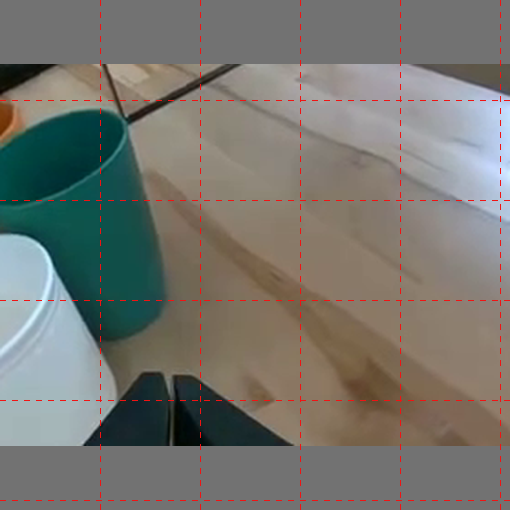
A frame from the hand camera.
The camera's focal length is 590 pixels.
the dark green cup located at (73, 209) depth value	249 millimetres
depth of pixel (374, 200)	359 millimetres
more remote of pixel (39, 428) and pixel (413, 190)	pixel (413, 190)
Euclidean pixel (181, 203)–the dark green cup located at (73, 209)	151 millimetres
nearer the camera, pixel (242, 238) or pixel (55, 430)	pixel (55, 430)
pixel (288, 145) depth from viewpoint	420 millimetres
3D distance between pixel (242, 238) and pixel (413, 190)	97 millimetres
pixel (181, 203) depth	397 millimetres
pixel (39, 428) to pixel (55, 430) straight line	8 millimetres
